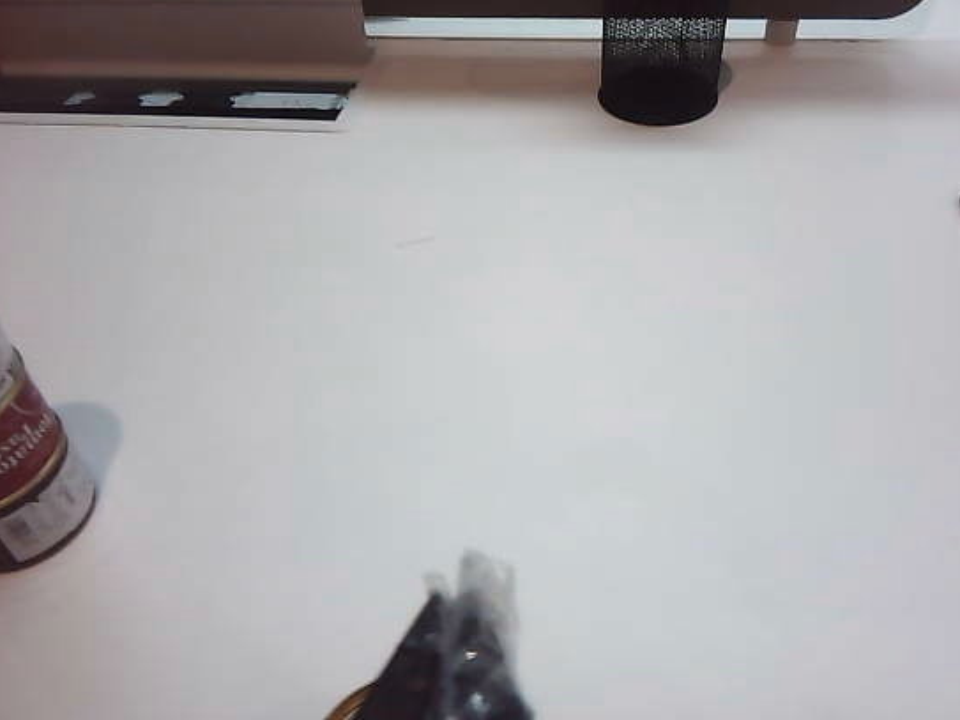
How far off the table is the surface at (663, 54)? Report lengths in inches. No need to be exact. Its height is 2 inches.
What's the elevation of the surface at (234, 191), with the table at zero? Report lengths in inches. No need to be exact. It's 0 inches up.
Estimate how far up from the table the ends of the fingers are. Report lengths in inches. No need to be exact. The tips are 7 inches up.
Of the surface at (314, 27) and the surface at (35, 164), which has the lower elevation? It's the surface at (35, 164).
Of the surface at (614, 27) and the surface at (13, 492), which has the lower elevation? The surface at (13, 492) is lower.
